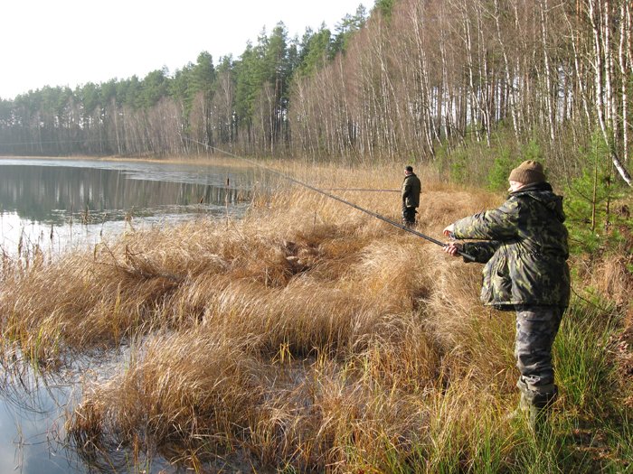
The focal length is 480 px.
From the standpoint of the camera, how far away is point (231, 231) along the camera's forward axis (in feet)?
26.7

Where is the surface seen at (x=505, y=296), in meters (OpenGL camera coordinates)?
(1.13, -0.36, -2.88)

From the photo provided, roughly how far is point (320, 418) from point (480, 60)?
16.2 metres

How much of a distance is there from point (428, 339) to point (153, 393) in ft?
7.74

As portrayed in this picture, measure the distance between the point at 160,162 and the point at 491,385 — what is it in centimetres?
5156

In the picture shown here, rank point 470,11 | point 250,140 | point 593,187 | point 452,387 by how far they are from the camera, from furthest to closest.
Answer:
point 250,140 > point 470,11 > point 593,187 > point 452,387

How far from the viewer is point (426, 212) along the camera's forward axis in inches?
419

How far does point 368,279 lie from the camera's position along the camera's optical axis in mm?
6031

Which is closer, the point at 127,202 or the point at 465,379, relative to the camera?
the point at 465,379

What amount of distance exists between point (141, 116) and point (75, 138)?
762 inches

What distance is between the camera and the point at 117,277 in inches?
235

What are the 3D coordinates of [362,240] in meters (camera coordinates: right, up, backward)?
(0.82, -0.06, -8.65)

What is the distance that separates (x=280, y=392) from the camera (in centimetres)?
357

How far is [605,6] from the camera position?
6340 millimetres

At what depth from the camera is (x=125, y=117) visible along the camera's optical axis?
7056 centimetres

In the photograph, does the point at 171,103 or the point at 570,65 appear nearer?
the point at 570,65

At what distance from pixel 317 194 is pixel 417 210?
112 inches

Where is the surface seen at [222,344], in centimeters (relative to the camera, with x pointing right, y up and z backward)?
(-80, -91, -407)

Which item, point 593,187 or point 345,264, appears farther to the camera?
point 345,264

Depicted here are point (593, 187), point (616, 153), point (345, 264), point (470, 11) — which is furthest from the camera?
point (470, 11)

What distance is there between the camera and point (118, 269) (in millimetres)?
6086

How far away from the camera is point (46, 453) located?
3154 millimetres

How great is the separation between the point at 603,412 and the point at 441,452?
127 cm
